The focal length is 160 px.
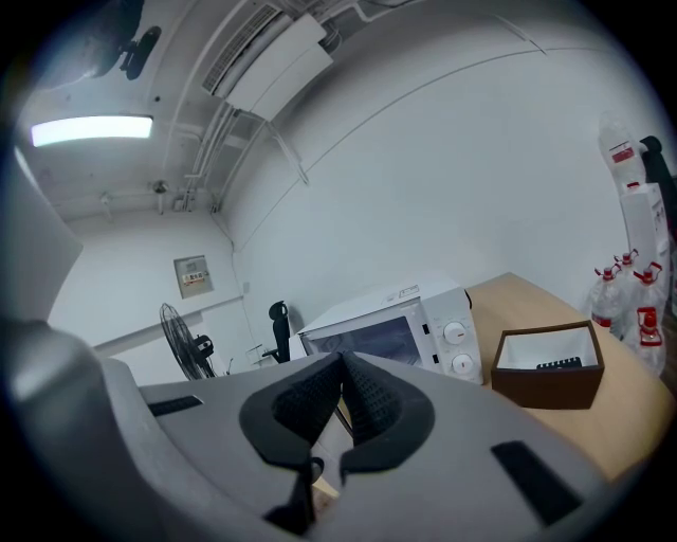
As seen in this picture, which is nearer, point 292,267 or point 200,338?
point 200,338

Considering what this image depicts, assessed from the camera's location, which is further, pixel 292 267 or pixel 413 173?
pixel 292 267

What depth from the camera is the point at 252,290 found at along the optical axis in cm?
229.5

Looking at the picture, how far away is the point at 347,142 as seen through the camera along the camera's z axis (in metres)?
1.18

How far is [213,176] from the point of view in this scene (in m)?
1.85

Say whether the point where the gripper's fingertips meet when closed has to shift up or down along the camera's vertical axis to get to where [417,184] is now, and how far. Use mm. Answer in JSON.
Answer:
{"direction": "up", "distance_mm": 673}

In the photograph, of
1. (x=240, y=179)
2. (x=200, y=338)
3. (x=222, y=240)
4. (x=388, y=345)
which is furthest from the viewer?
(x=222, y=240)

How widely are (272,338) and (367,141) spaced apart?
8.770 ft

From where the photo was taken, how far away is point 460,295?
0.27 m

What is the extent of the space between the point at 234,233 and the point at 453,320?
302.0 centimetres

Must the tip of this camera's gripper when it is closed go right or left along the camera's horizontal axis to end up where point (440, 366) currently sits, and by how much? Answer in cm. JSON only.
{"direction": "right", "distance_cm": 25.0}

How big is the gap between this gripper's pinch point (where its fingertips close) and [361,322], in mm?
295

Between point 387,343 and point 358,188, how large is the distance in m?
1.15

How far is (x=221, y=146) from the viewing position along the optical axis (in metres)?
1.49

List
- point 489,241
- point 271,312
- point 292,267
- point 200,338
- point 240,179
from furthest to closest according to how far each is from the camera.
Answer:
point 240,179
point 292,267
point 271,312
point 200,338
point 489,241

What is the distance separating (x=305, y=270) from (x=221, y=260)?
5.685ft

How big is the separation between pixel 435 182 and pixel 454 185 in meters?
0.13

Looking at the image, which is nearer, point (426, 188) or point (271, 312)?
point (426, 188)

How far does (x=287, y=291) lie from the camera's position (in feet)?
6.16

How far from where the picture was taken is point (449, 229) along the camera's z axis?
3.115 ft

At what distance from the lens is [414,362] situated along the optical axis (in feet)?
1.39

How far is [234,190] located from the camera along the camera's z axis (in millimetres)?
2193

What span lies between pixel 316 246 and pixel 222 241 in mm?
2031

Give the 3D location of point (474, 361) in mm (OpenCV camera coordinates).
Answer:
(289, 194, 261)

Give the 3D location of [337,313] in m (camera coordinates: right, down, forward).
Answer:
(-0.010, 0.141, 0.528)

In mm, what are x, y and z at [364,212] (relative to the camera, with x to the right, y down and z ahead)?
(187, -479, 1233)

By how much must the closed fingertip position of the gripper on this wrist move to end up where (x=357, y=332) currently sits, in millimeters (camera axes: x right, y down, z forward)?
(82, 235, 623)
